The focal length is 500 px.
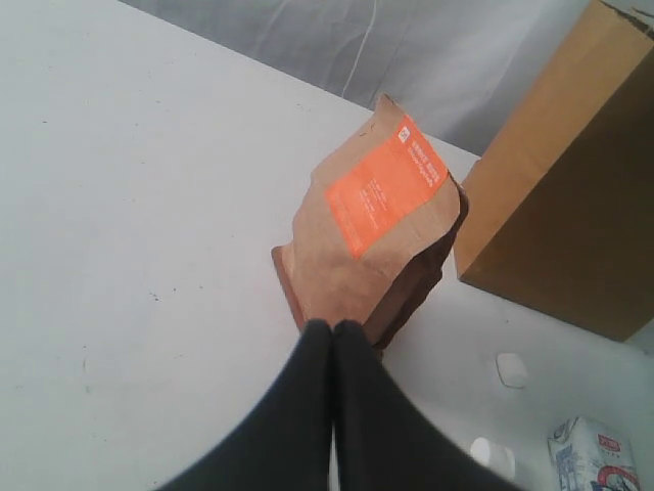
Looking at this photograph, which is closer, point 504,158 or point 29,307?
point 29,307

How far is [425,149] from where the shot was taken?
0.33m

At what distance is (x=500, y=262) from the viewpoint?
1.652ft

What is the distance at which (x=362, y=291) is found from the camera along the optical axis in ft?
1.12

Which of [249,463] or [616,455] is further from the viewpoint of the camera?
[616,455]

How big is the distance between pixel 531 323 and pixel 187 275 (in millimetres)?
365

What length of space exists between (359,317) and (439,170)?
116 mm

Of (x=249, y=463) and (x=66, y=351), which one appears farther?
(x=66, y=351)

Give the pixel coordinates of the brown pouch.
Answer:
(373, 224)

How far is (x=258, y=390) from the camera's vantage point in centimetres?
34.8

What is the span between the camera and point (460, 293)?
527 mm

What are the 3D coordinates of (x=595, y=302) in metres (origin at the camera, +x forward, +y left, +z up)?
(0.521, -0.276, -0.082)

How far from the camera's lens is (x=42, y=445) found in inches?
10.68

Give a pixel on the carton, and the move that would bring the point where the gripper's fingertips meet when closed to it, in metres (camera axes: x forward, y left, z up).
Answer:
(598, 465), offset (0.251, -0.197, -0.146)

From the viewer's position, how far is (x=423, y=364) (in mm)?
430

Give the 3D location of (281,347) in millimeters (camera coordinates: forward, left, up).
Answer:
(382, 34, -95)

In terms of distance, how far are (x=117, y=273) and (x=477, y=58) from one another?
64.5 centimetres

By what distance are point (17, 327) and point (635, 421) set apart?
1.743 feet

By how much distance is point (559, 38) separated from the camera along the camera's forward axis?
2.399 feet
